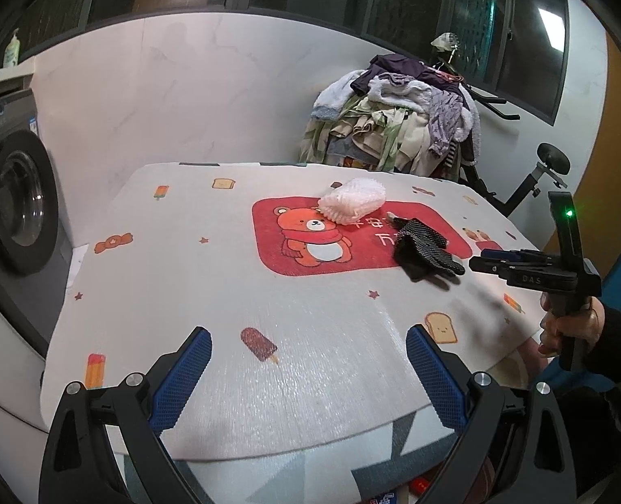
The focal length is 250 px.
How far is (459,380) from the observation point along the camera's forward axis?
69mm

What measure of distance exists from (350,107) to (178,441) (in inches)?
44.79

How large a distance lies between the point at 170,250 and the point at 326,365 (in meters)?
0.224

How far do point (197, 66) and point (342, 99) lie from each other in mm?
634

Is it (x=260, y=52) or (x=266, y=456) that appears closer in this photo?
(x=266, y=456)

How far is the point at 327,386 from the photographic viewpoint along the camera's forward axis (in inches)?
7.47

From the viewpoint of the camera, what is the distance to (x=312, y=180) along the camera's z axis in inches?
19.29

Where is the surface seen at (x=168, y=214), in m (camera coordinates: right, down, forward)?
(-0.210, -0.056, 0.325)

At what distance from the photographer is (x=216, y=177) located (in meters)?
0.442

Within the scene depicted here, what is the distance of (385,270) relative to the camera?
314 millimetres

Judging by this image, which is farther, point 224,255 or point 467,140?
point 467,140

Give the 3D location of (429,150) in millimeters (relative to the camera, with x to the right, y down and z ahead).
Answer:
(443, -379, 801)

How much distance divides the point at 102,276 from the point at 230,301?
0.168m

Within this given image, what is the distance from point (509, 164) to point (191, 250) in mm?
1656

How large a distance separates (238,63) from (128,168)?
643 millimetres

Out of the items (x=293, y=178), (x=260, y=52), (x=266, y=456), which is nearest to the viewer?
(x=266, y=456)

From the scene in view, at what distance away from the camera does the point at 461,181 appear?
121.1 centimetres

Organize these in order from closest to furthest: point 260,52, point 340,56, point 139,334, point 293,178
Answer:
point 139,334 < point 293,178 < point 260,52 < point 340,56

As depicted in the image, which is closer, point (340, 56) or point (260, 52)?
point (260, 52)

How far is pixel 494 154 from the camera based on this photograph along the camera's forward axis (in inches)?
45.77

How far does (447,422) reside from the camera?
0.063 m

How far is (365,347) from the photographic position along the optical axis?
0.737ft

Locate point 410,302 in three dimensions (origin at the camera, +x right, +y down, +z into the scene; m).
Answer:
(0.119, 0.060, 0.277)
